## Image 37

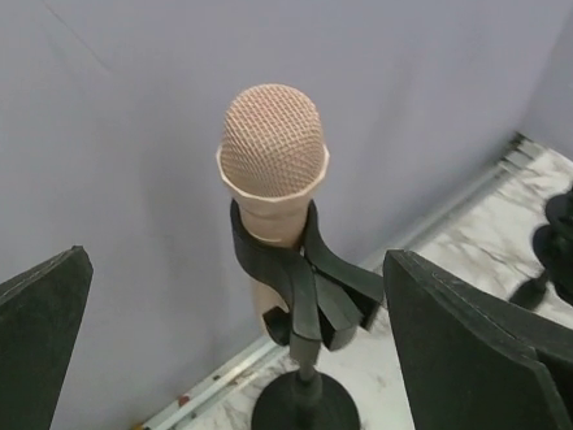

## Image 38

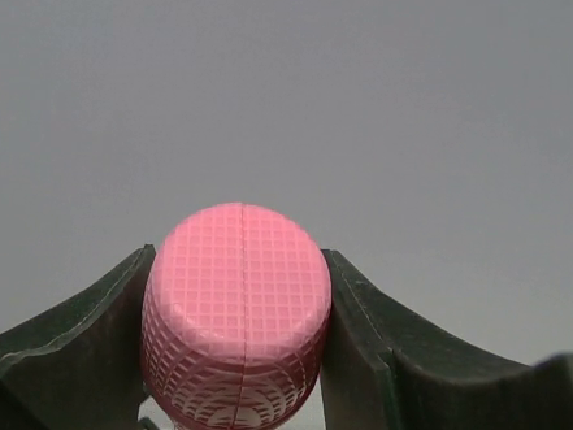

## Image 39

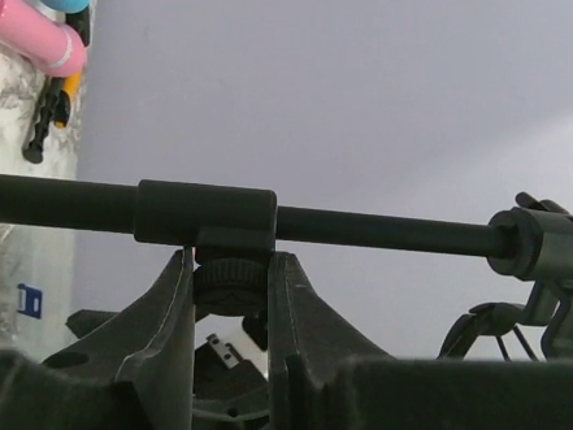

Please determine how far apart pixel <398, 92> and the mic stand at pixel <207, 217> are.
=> 0.769 metres.
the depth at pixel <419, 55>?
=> 0.860 metres.
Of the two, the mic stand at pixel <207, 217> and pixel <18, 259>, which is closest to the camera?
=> The mic stand at pixel <207, 217>.
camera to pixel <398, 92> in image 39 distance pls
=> 0.860 metres.
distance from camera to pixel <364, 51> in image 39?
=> 0.839 metres.
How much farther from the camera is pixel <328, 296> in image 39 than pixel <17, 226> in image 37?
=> 0.584 metres.
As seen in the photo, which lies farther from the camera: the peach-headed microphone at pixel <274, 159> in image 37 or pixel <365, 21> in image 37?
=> Pixel <365, 21> in image 37.
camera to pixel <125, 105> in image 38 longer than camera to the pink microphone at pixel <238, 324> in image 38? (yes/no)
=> Yes.
